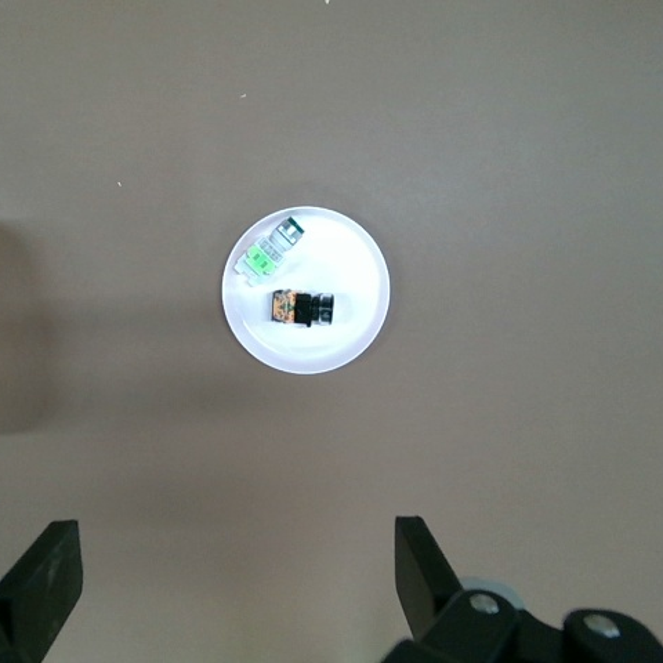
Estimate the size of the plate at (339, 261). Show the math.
Actual size ≈ 18.4 cm
Opposite edges: (305, 207), (305, 373)
Apparent size = 373 - 207 = 166 px
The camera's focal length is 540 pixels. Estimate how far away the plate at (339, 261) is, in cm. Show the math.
Depth = focal length × actual size / apparent size = 540 × 18.4 / 166 = 59.9 cm
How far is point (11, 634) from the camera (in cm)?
11.2
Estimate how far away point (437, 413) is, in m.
0.620
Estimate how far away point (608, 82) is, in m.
0.551
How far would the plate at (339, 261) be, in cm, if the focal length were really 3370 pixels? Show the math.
Depth = focal length × actual size / apparent size = 3370 × 18.4 / 166 = 373.5 cm
